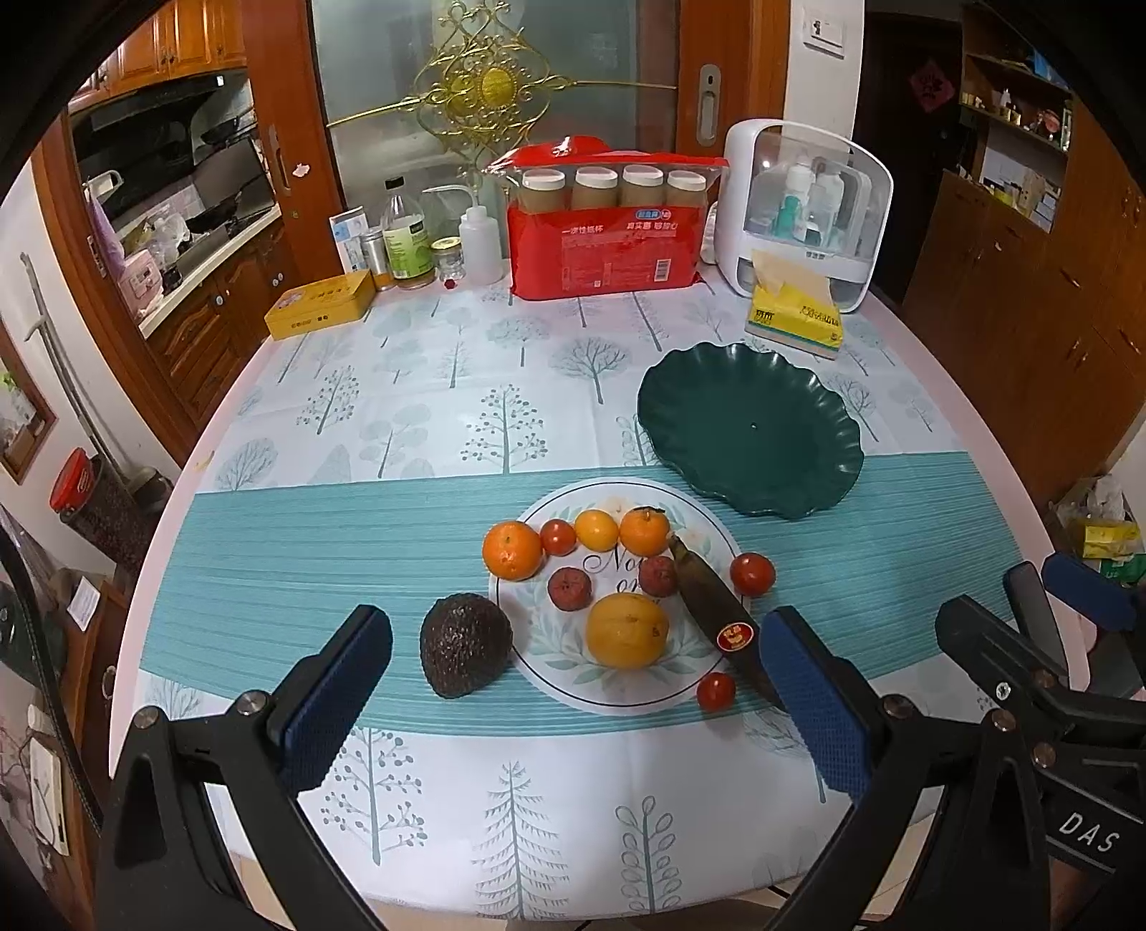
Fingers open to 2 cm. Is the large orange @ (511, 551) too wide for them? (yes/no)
yes

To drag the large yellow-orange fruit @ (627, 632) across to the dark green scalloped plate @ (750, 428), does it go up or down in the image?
up

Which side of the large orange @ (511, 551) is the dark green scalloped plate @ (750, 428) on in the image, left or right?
right

